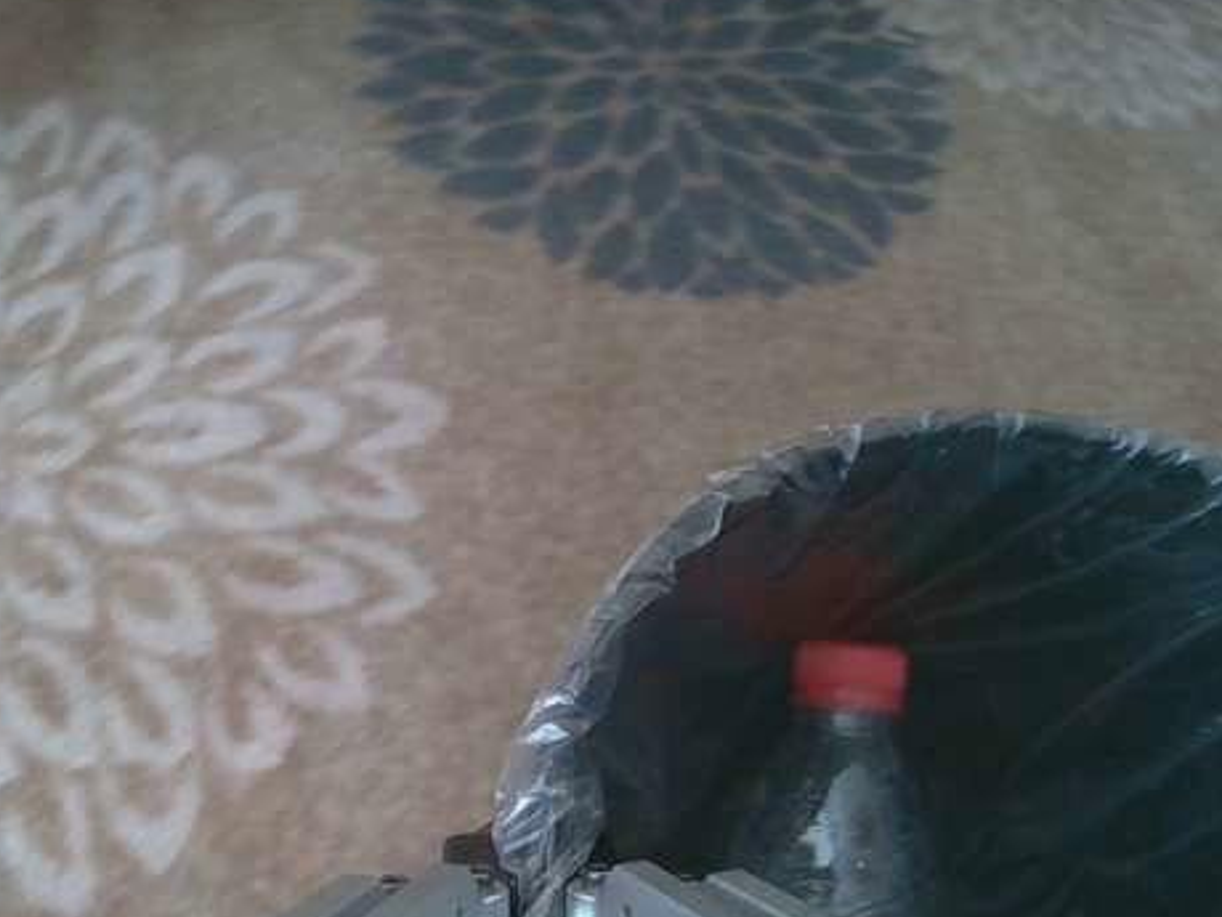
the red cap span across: 16 mm
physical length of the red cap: 26 mm
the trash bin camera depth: 235 mm
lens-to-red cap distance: 245 mm
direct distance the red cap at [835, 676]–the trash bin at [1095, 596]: 60 mm
